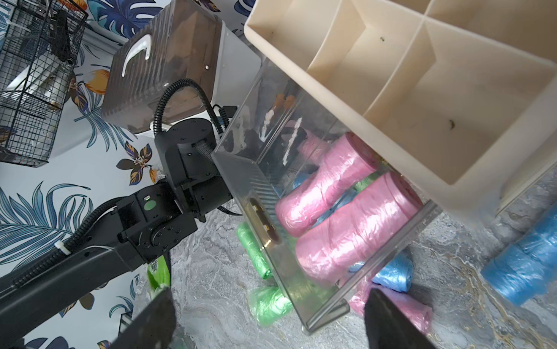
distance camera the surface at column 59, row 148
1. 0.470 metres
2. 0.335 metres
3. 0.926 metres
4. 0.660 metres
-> 4.
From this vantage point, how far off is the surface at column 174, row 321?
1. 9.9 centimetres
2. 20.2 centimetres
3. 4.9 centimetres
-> 1.
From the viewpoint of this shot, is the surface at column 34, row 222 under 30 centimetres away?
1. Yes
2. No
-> 2.
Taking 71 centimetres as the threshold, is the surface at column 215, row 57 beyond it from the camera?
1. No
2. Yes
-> 1.
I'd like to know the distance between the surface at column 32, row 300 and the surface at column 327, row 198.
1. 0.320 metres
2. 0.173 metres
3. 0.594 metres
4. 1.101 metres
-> 1.
